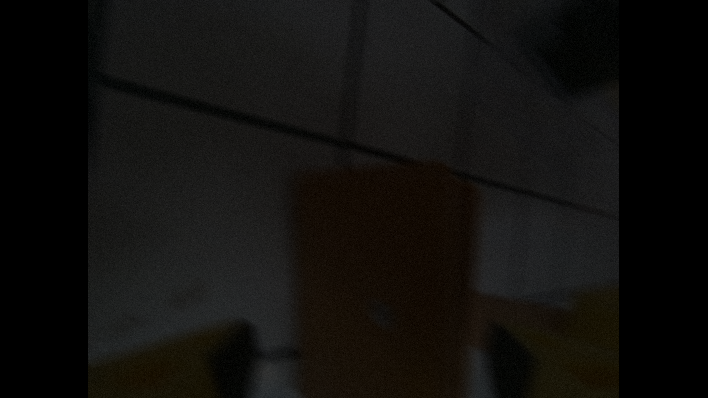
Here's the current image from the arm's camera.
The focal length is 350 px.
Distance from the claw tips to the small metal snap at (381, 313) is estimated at 3.2 centimetres.
